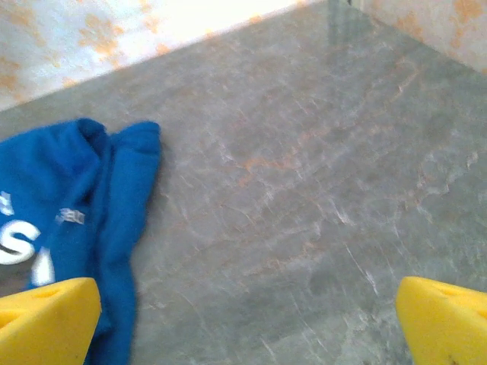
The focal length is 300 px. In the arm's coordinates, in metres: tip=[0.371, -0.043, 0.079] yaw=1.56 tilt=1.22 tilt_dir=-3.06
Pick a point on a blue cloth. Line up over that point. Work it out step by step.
Blue cloth: pixel (77, 182)
Going straight down, the gripper lands at: (278, 348)
Error right in the picture ≈ -0.131 m
Error up in the picture ≈ 0.103 m
Picture right, in the arm's axes = (cos(yaw), sin(yaw)) = (cos(1.56), sin(1.56)) = (0.011, 1.000)
Picture up, in the arm's axes = (-sin(yaw), cos(yaw)) = (-1.000, 0.011)
Move = error right × picture right + error up × picture up = -0.131 × (0.011, 1.000) + 0.103 × (-1.000, 0.011) = (-0.104, -0.130) m
New position = tip + move = (0.371, -0.043) + (-0.104, -0.130) = (0.267, -0.173) m
Distance to move = √((-0.104)² + (-0.130)²) = 0.166 m
Lined up to begin with (within 0.02 m)? 0.166 ≥ 0.02, so no
